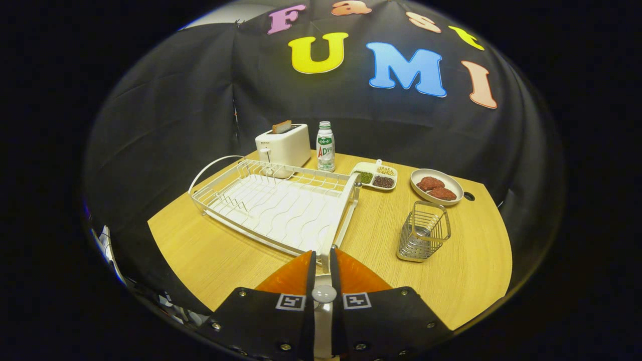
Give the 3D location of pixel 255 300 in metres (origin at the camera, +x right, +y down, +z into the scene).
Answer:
(-0.037, 0.068, 0.060)

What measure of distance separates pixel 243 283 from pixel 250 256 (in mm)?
71

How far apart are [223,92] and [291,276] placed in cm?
106.5

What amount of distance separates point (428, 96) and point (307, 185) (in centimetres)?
65.3

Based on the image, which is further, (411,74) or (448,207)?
(411,74)

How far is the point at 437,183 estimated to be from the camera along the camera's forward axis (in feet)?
1.57

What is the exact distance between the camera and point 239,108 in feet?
2.57

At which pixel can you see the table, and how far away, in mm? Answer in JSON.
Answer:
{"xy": [210, 250], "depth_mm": 281}

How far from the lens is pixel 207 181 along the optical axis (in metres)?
0.56

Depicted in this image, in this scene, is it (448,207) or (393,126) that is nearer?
(448,207)

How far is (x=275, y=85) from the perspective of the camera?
0.66 m

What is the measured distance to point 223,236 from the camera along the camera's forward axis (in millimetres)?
324

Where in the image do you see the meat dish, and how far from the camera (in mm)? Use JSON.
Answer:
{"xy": [434, 183], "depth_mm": 477}

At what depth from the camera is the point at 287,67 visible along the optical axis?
0.58 metres

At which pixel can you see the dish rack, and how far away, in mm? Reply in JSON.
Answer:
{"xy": [281, 205], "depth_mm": 416}

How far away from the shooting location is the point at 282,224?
0.36 meters

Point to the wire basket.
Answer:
[424,236]

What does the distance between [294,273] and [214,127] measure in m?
0.98

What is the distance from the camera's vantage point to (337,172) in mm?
585

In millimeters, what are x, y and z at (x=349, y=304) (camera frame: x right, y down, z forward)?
(12, 68, 62)

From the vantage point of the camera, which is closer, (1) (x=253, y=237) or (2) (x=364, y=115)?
(1) (x=253, y=237)
